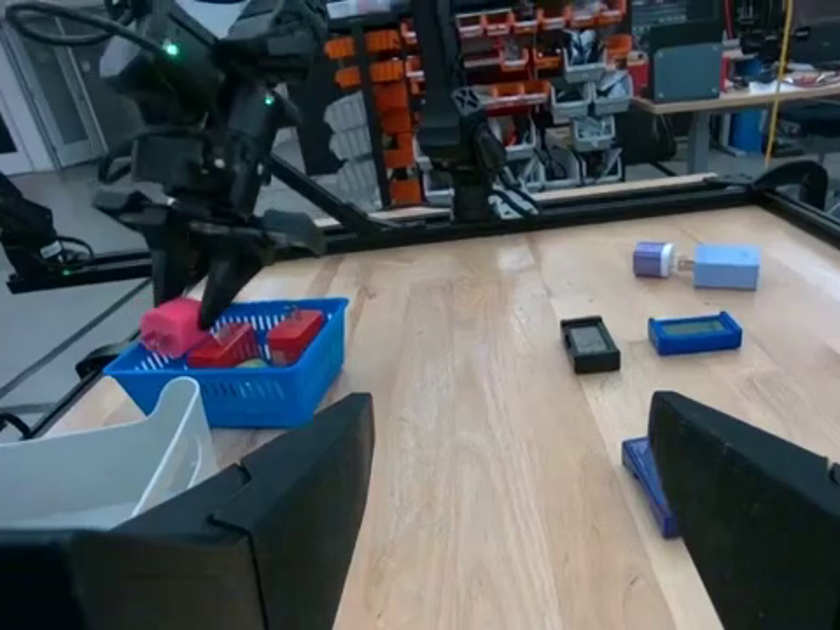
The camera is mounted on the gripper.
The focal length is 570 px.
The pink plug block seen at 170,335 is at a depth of 41.2 centimeters.
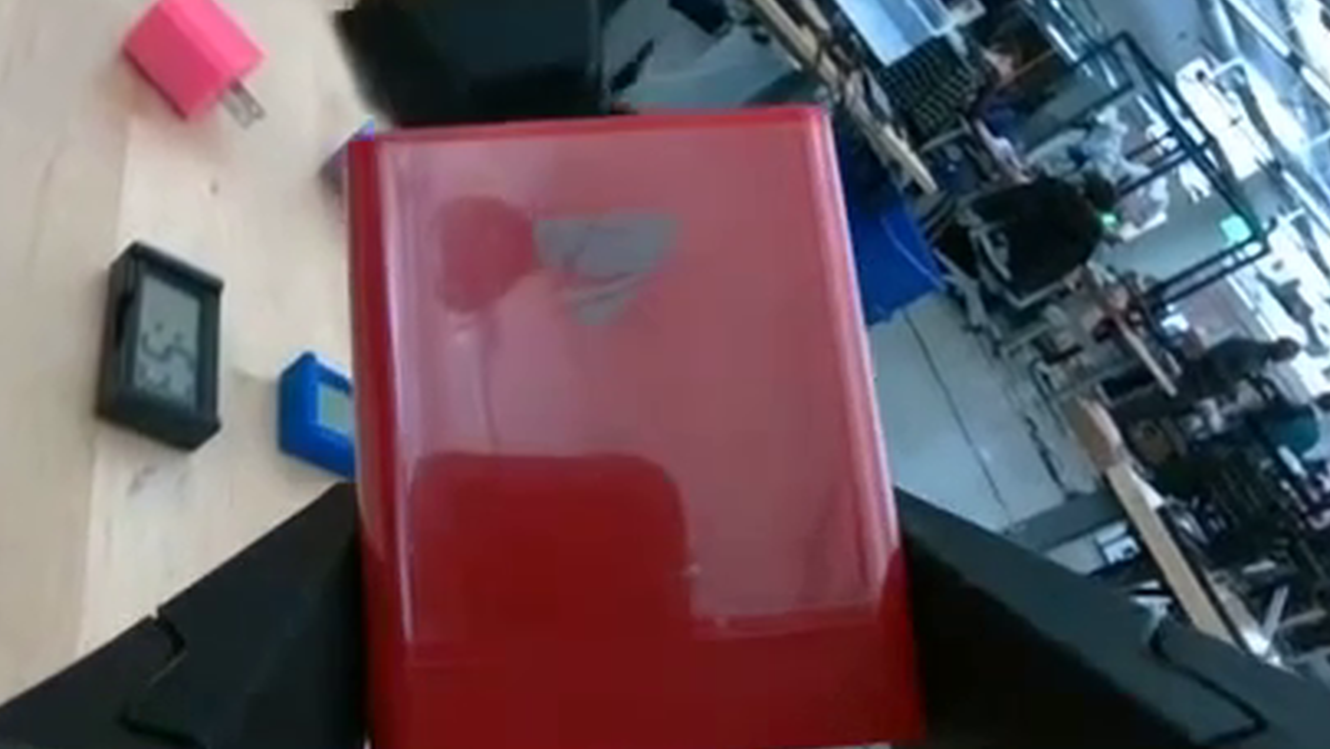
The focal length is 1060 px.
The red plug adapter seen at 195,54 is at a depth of 40.2 centimeters.
